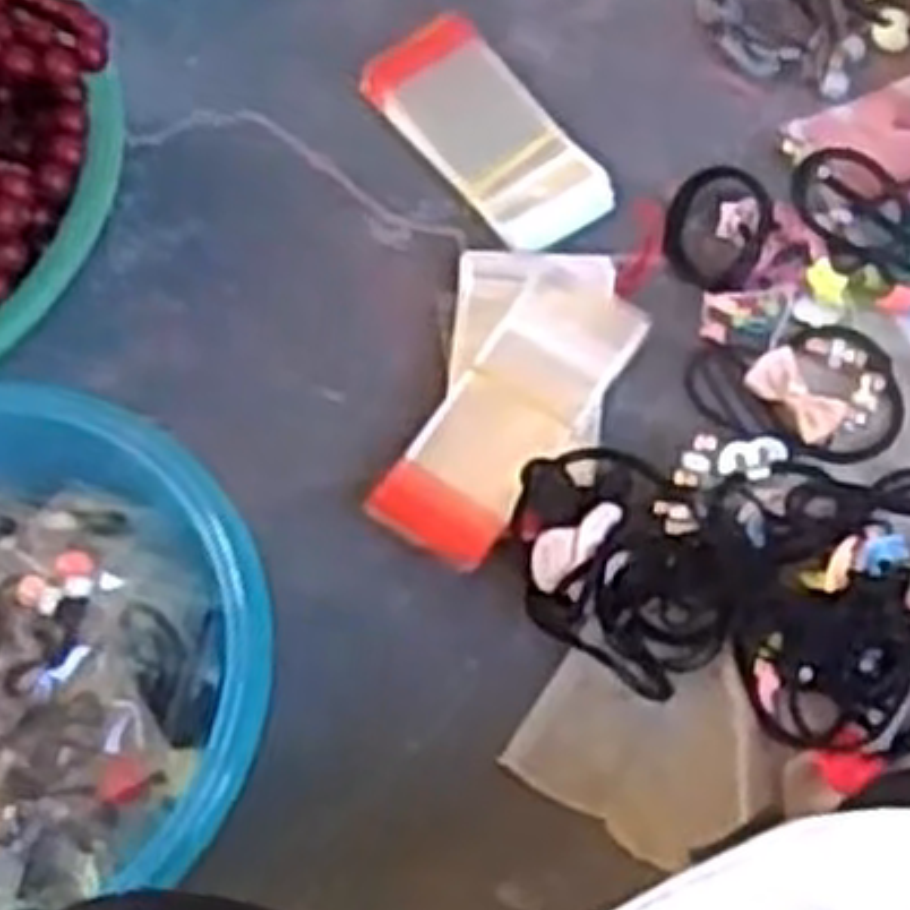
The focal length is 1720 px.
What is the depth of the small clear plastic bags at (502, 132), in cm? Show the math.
Edges: (399, 41), (577, 234)
True span ≈ 11.7 cm
Apparent span = sqrt((577 - 399)^2 + (234 - 41)^2) = 263 px
Distance from the camera = focal length * true span / apparent span = 1720 * 11.7 / 263 = 76.5 cm
